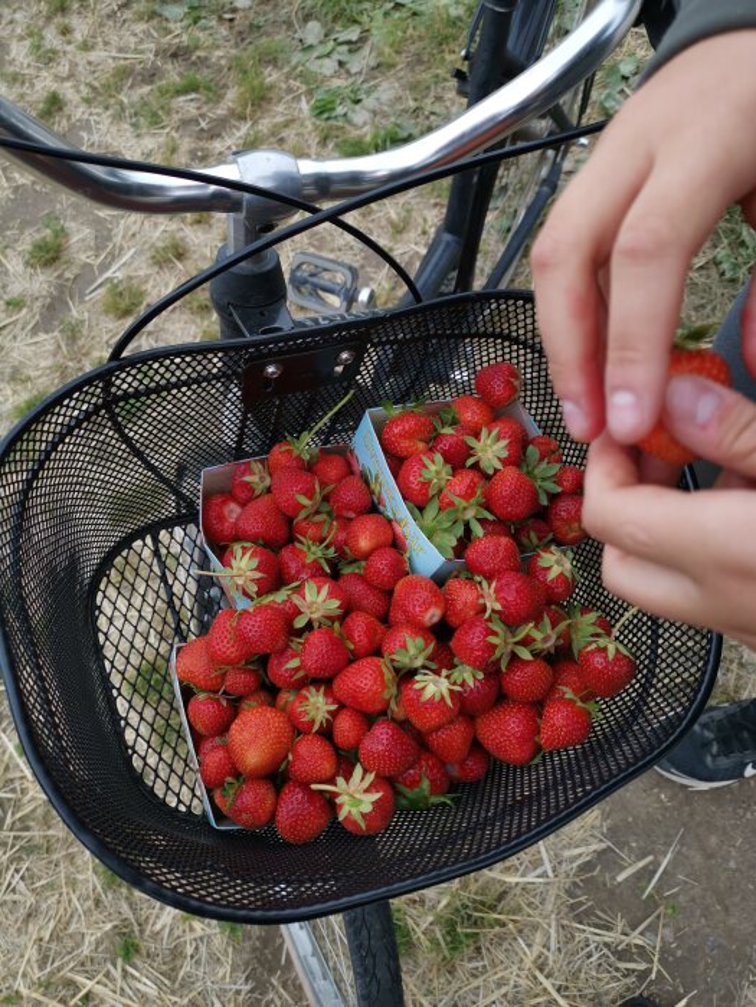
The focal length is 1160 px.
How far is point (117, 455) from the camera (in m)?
0.605
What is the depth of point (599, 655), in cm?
57.7
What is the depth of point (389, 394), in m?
0.664
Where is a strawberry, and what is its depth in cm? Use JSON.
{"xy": [684, 366], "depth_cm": 45.1}
